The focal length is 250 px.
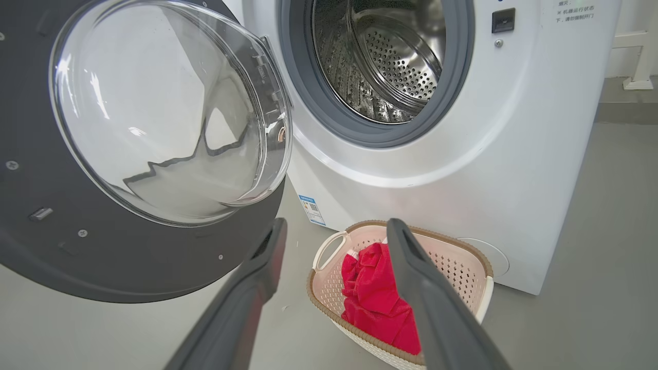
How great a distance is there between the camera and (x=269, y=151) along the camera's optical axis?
0.407 m

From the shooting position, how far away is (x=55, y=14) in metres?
0.212

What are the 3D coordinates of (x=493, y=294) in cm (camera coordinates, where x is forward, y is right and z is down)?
(48.8, 32.6, 21.5)

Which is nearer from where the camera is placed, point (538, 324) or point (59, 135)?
point (59, 135)

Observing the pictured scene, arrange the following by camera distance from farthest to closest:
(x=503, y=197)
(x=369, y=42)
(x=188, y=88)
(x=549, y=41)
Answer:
(x=369, y=42) > (x=503, y=197) > (x=188, y=88) > (x=549, y=41)

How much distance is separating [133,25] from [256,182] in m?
0.234

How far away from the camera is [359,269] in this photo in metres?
0.526

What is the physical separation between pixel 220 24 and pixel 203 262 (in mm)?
328

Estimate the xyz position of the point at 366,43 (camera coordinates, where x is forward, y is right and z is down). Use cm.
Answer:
(69.6, 10.9, -39.2)

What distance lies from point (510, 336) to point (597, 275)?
0.719 feet

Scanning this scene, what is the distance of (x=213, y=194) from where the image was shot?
340mm

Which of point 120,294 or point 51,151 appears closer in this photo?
point 51,151

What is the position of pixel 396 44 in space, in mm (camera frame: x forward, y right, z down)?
(679, 188, -381)

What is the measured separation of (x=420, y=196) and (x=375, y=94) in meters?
0.388

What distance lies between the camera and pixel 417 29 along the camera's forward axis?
641mm

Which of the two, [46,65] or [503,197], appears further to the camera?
[503,197]

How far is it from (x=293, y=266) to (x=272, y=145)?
1.429ft

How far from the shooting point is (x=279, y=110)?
1.363 ft

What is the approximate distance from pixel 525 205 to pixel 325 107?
0.392 m

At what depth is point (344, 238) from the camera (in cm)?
55.7

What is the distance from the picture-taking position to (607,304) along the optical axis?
0.411m

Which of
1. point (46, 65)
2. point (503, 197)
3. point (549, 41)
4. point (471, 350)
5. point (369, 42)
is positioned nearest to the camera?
point (471, 350)

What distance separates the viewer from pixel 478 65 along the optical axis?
31.4cm
